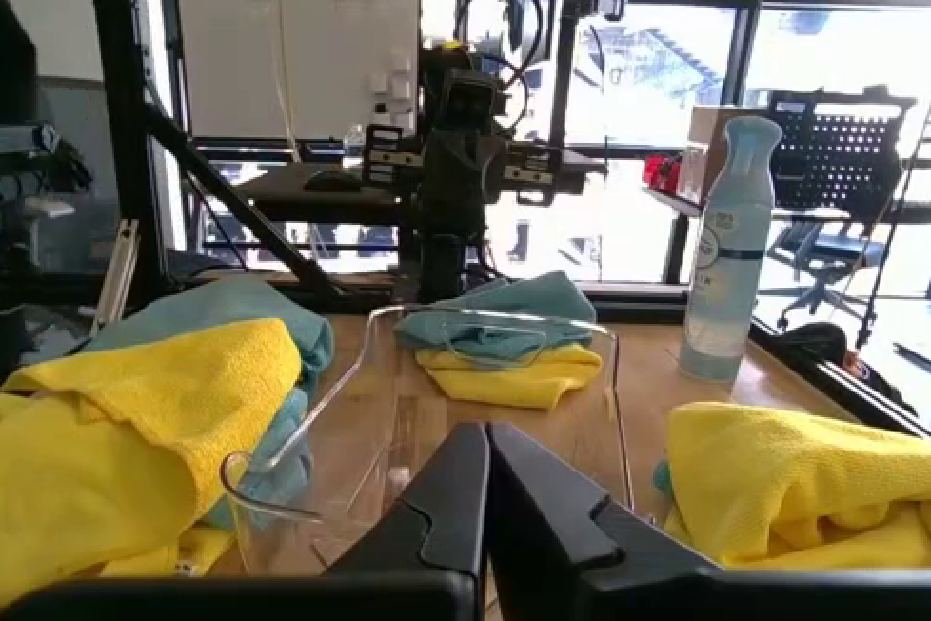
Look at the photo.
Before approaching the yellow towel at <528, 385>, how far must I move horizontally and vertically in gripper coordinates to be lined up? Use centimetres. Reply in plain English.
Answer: To line the gripper up with the yellow towel at <528, 385> in its own frame, it should move 7.5 centimetres to the right and 16.8 centimetres down.
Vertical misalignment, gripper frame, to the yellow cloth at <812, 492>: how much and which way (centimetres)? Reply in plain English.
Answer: In the end effector frame, the vertical misalignment between the approach axis and the yellow cloth at <812, 492> is 11.9 centimetres down.
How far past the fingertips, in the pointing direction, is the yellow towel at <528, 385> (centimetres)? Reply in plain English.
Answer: The approach-axis offset between the TCP and the yellow towel at <528, 385> is 39.4 centimetres.
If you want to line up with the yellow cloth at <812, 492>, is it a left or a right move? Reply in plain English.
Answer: To center on the yellow cloth at <812, 492>, the arm must translate right.
